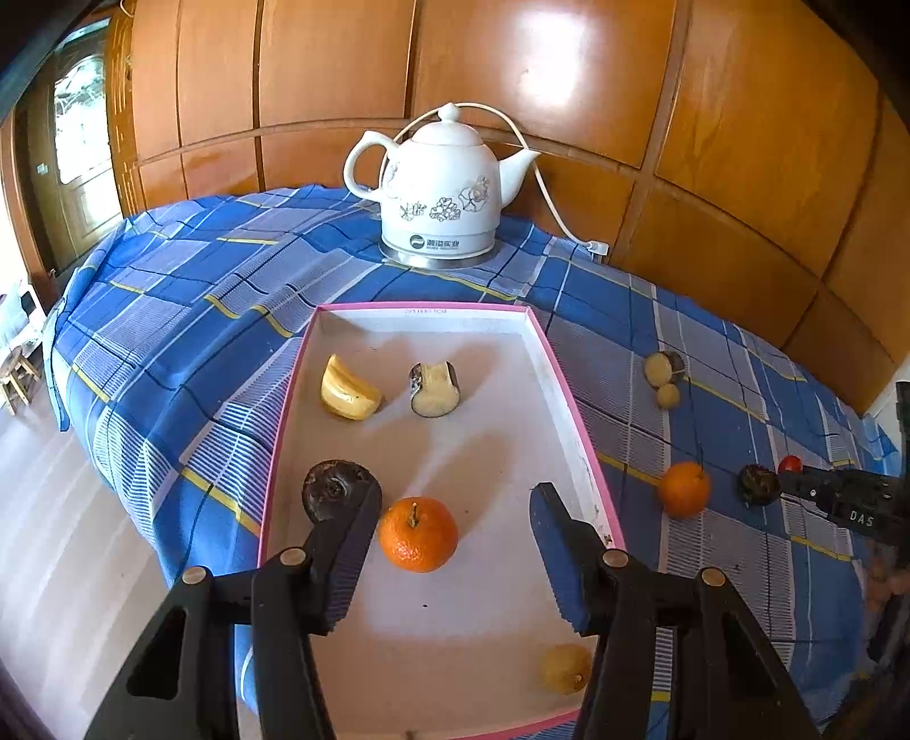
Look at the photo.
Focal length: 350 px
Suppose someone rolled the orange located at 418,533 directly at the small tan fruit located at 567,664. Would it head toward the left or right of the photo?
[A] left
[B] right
[B] right

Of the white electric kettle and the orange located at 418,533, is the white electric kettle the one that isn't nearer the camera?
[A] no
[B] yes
[B] yes

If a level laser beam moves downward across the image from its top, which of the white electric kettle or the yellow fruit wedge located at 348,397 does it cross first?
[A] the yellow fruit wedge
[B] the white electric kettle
[B] the white electric kettle

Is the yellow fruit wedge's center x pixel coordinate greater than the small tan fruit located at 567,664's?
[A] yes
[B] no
[B] no

